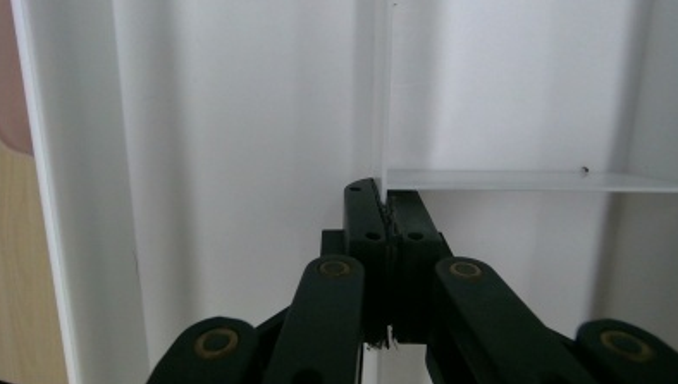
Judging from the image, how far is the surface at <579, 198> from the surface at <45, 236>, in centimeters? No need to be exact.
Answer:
43
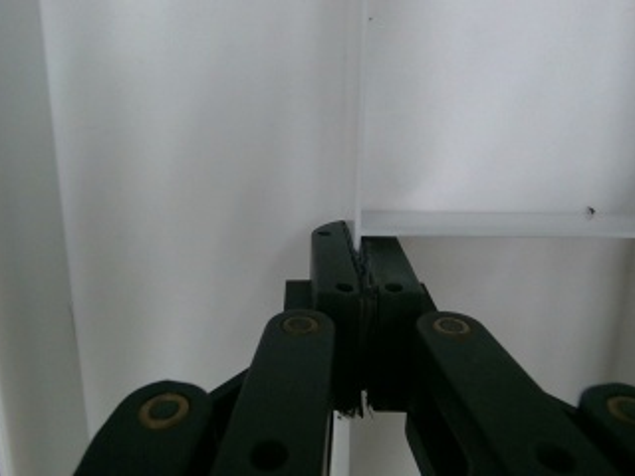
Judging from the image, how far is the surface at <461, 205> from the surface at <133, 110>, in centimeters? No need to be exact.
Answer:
15
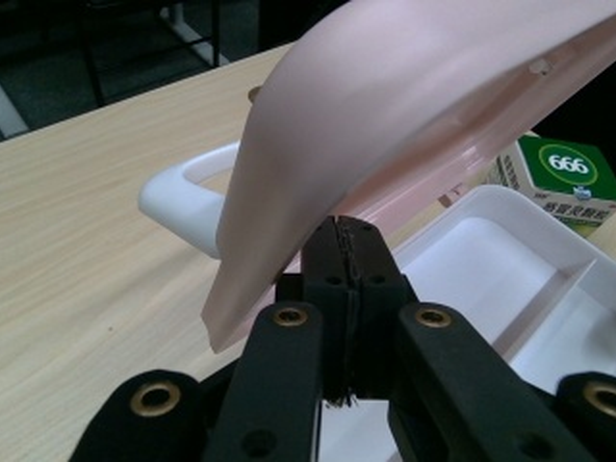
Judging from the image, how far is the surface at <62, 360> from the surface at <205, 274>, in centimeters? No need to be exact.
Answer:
12
